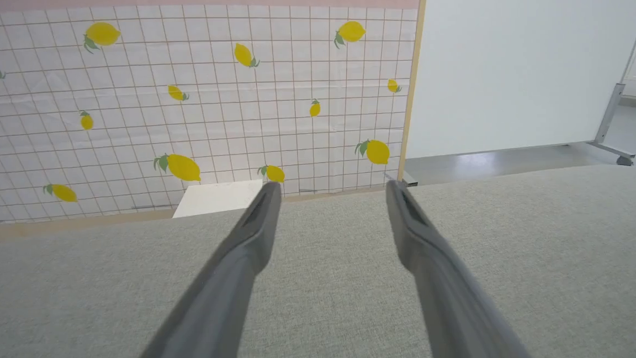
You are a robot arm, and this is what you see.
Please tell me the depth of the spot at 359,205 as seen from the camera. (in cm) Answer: Estimated at 33.3 centimeters.
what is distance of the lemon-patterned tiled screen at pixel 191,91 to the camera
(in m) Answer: Depth: 0.676 meters.
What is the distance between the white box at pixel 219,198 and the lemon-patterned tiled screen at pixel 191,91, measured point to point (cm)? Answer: 28.8 centimeters or so.
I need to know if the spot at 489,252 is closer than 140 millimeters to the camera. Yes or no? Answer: No
